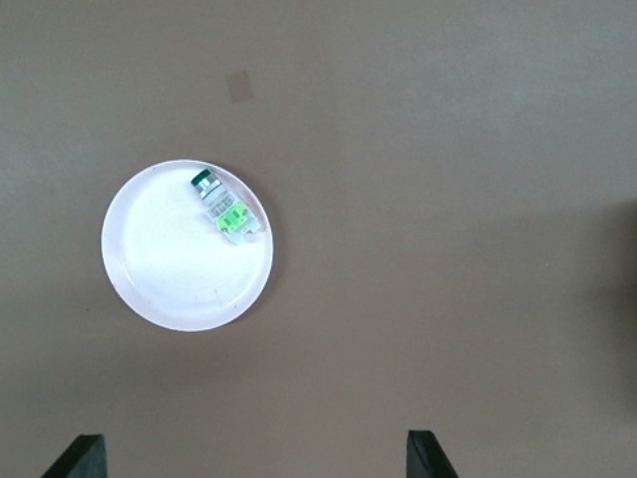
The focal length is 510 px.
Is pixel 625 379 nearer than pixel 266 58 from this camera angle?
No

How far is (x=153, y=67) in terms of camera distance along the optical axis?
0.530m

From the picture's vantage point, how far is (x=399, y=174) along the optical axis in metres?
0.546

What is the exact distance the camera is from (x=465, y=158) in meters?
0.544

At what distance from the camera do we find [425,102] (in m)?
0.537

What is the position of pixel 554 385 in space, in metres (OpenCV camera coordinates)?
(0.263, 0.163, 0.577)

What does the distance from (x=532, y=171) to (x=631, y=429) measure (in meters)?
0.315

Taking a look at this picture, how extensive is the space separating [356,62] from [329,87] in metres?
0.037

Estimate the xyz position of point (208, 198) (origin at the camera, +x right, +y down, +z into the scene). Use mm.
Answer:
(-113, -42, 521)

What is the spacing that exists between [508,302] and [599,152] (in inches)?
7.15

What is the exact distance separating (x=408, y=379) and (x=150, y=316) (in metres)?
0.296

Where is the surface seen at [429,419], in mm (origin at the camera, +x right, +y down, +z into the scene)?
(126, 205, 581)

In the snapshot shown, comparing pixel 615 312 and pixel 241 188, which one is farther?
pixel 615 312

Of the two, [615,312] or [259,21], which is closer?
[259,21]

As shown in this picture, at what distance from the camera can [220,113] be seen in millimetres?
537

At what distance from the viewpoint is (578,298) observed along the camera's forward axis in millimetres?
565

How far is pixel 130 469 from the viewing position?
588 mm

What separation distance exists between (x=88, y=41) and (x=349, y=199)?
0.321 m

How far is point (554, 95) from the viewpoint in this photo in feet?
1.762

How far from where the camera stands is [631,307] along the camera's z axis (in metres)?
0.566

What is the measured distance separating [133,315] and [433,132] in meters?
0.384
